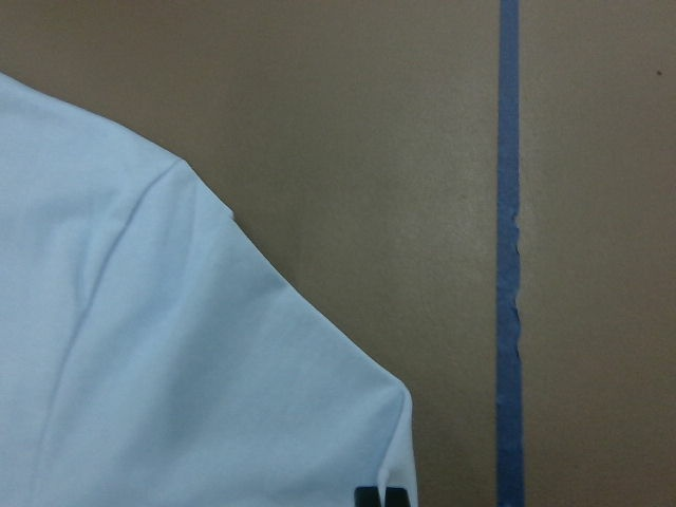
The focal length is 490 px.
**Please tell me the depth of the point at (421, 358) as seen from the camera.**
It's 20.2 cm away.

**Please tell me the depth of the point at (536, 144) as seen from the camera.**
It's 23.8 cm away.

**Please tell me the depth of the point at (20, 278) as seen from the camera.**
It's 22.6 cm away.

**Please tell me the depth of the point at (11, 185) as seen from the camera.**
It's 24.7 cm away.

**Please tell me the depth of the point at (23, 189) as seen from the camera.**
It's 24.5 cm away.

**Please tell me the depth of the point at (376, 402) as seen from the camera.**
It's 19.2 cm away.

